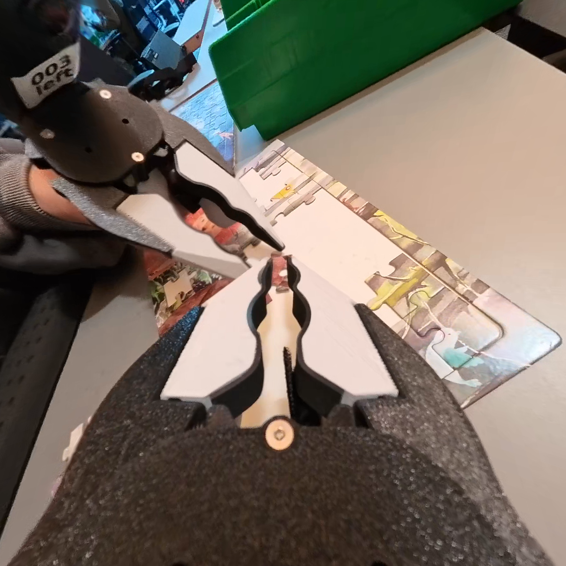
Work out how far the green bin @ (337, 61) is from the camera's viewpoint. Reply in plain English.
Answer:
23.3 cm.
What's the depth of the point at (360, 56) in this frame? Reply in plain English.
Answer:
Approximately 23.2 cm.
Give me the depth of the point at (441, 231). Reply in plain English.
Answer:
That's 15.4 cm.
In terms of distance to the camera, which is greater: the point at (37, 69) or the point at (564, 22)? Reply in plain English.
Answer:
The point at (564, 22) is further.
the depth at the point at (152, 210)? Reply in plain English.
Answer:
The depth is 15.1 cm.
From this vantage point, how far off is the point at (486, 246)? Reply in plain English.
Answer:
About 14.0 cm from the camera.
